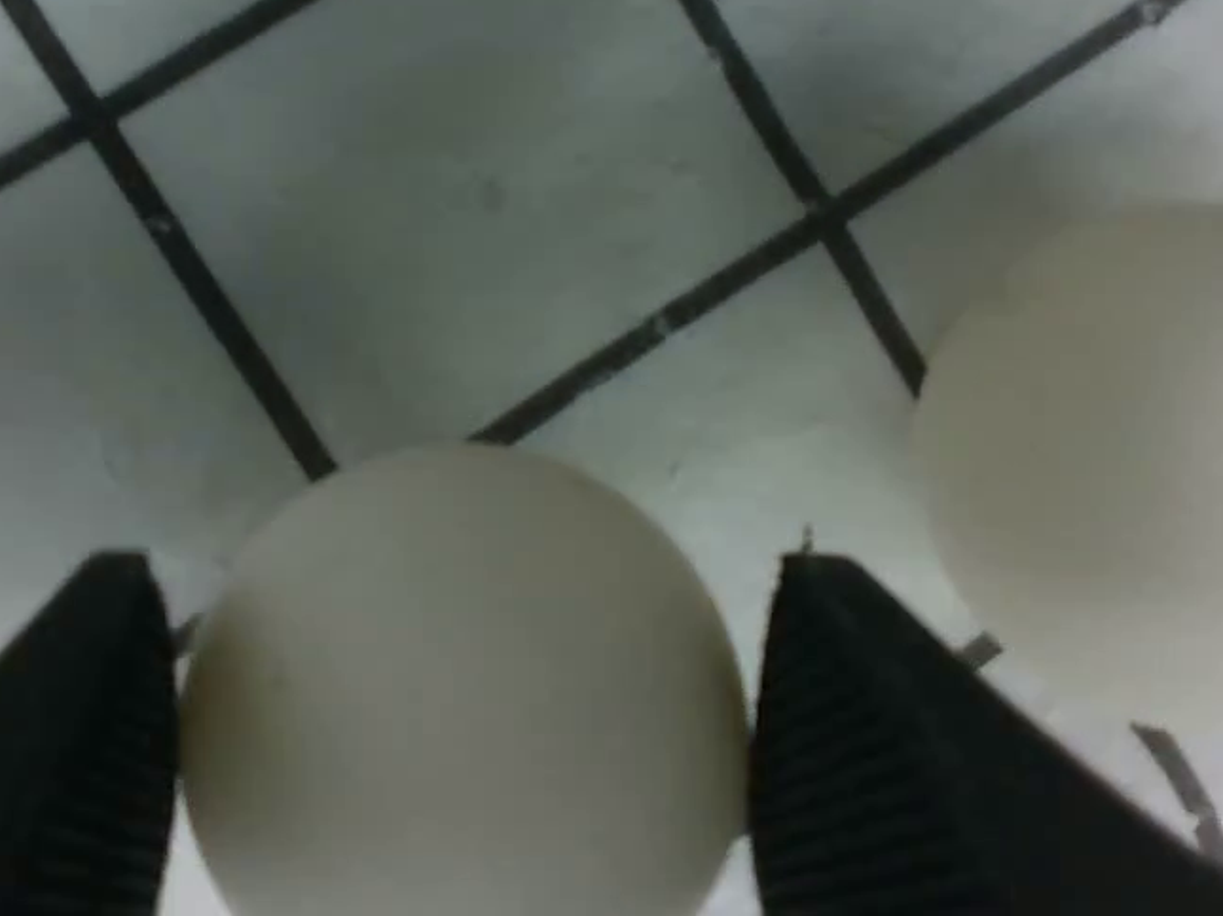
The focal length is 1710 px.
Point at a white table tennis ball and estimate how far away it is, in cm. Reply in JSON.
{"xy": [461, 723], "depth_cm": 10.3}
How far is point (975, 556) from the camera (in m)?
0.142
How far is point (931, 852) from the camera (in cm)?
8.5
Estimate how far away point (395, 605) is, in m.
0.107
